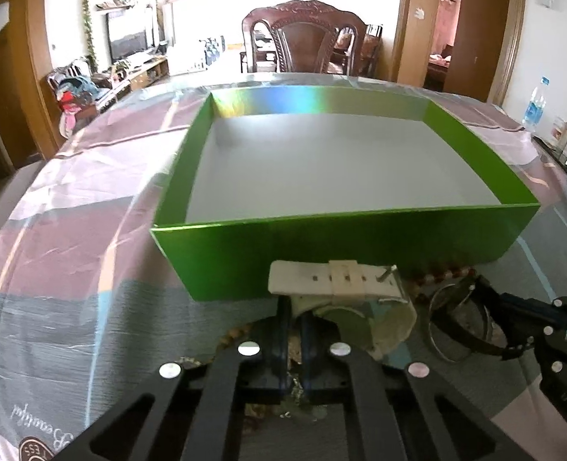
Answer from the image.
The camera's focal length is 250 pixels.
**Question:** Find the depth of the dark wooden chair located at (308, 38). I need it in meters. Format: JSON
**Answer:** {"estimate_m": 0.737}

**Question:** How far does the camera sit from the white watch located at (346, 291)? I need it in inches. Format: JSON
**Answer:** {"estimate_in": 4.0}

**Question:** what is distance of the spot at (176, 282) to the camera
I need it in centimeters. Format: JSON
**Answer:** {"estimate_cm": 17.3}

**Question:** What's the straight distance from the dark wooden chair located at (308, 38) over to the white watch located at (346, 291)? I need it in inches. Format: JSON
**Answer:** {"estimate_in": 38.1}

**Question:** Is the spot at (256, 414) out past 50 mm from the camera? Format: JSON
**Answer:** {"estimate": true}

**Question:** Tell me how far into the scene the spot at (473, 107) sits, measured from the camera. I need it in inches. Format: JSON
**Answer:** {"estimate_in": 20.7}

